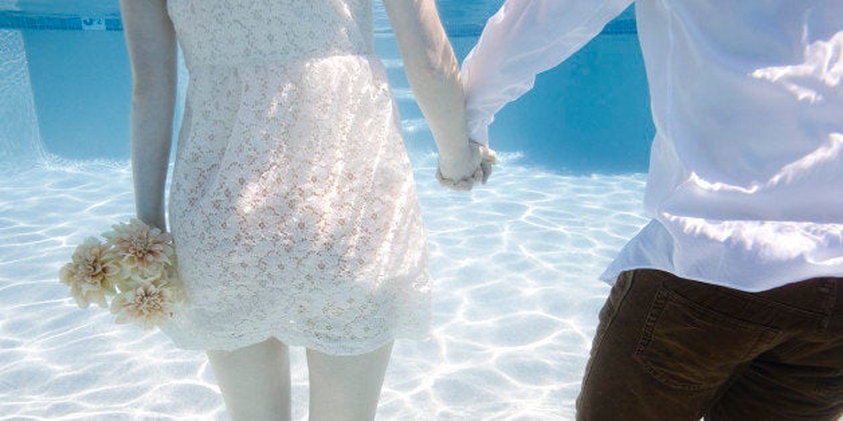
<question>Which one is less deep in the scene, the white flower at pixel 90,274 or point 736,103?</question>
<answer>point 736,103</answer>
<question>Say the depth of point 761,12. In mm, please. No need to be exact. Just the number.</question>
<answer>1022</answer>
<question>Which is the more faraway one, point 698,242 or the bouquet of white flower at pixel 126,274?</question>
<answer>bouquet of white flower at pixel 126,274</answer>
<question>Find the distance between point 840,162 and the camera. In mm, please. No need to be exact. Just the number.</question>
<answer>1002</answer>
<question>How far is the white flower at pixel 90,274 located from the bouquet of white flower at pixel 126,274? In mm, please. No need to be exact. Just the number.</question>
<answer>57</answer>
